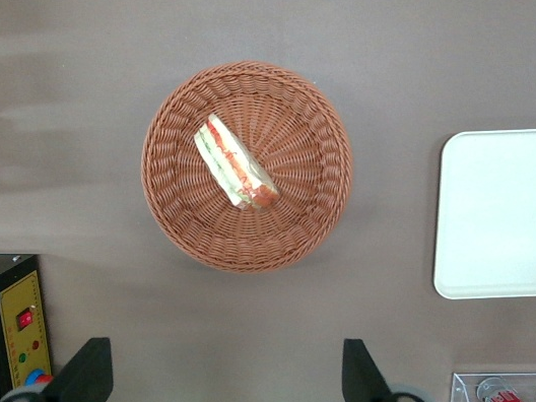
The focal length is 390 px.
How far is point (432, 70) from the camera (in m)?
0.562
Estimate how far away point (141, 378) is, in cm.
68.8
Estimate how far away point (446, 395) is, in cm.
68.4
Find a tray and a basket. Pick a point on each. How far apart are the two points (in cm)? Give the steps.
Tray: pixel (511, 213), depth ≈ 60.6 cm
Basket: pixel (176, 218), depth ≈ 58.3 cm
Offset in the image plane ≈ 51.3 cm
Depth offset = 60.6 - 58.3 = 2.3 cm
Straight-line distance = sqrt(offset in the image plane^2 + depth offset^2) = sqrt(51.3^2 + 2.3^2) = 51.4 cm
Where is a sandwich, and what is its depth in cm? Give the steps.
Position in the image: (233, 162)
Opposite edges: (216, 179), (249, 152)
Apparent size = sqrt((249 - 216)^2 + (179 - 152)^2) = 43 px
True size ≈ 5.4 cm
Depth = focal length * true size / apparent size = 390 * 5.4 / 43 = 49.0 cm
